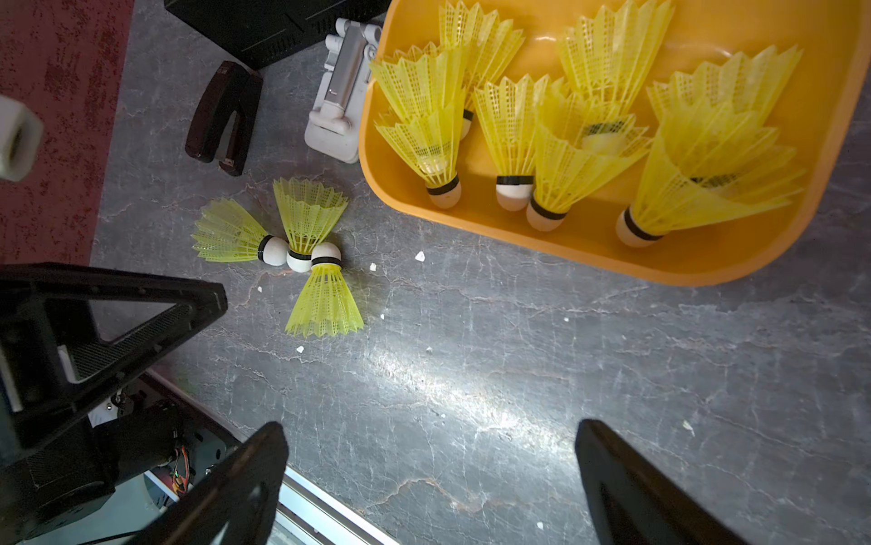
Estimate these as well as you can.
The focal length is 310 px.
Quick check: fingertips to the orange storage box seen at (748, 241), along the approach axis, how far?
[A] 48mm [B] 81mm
B
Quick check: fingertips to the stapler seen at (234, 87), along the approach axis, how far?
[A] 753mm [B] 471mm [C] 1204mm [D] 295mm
D
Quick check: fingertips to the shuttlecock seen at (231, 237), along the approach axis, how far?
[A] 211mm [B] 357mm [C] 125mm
A
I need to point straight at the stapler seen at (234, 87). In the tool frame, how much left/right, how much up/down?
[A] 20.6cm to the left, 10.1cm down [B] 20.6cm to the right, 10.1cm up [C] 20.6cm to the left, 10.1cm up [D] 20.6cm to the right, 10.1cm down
C
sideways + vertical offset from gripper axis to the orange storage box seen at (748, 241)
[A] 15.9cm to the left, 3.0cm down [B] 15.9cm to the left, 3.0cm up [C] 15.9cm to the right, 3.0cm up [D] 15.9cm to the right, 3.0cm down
C
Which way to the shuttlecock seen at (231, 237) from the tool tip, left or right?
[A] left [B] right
A
